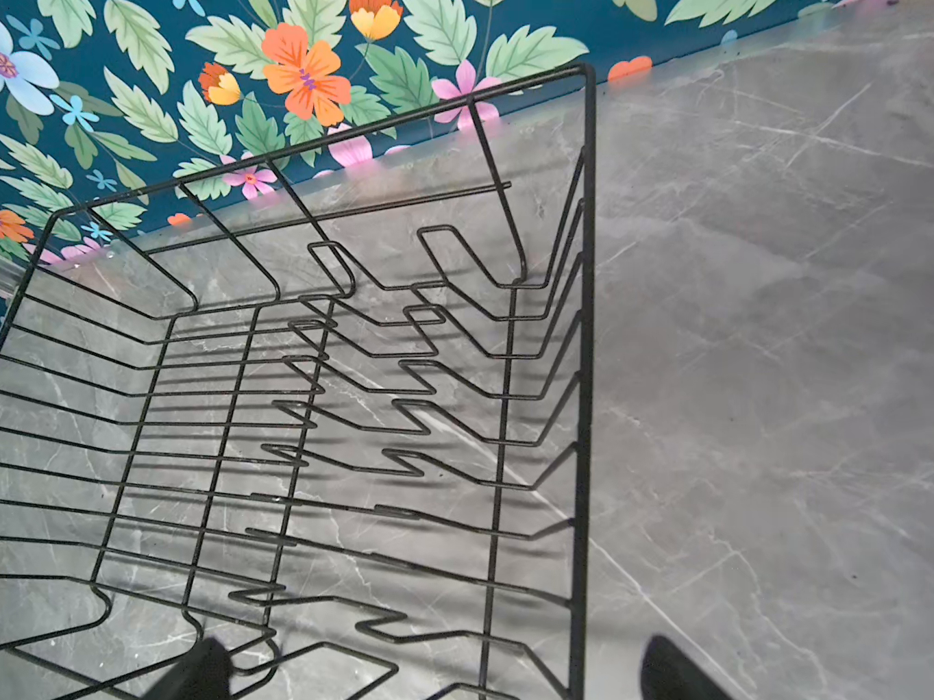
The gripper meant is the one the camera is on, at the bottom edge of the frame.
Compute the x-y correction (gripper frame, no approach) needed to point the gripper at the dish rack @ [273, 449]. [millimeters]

120 millimeters left and 111 millimeters down

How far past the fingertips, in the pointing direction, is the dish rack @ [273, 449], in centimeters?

~24.6 centimeters

